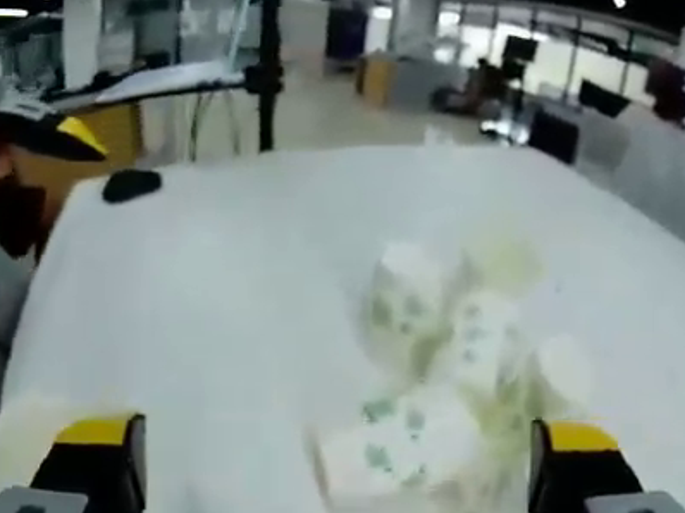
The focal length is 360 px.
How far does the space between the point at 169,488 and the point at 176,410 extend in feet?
0.199

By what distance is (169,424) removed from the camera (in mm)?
212

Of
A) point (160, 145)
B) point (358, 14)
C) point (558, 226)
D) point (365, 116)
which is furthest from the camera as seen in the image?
point (358, 14)

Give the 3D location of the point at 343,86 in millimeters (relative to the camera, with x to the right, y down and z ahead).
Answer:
(25, -2650, 5285)

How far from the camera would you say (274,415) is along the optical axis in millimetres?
232

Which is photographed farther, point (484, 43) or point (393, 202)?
point (484, 43)

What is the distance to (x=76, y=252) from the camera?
35.6cm

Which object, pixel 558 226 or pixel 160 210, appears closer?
pixel 160 210

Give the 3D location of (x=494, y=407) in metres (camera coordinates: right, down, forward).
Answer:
(0.101, 0.099, 0.212)

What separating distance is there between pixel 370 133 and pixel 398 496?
152.54 inches

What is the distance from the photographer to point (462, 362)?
221 mm

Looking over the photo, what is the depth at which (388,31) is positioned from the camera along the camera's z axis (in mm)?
4866

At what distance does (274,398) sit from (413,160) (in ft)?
1.934

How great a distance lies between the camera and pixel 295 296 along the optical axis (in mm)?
339

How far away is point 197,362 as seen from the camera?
0.858 ft

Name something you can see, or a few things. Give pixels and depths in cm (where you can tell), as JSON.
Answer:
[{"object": "table", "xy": [228, 279], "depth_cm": 35.0}, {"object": "lone cup", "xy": [21, 446]}]

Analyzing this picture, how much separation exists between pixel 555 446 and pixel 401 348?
0.627ft

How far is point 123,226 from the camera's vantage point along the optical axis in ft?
1.357
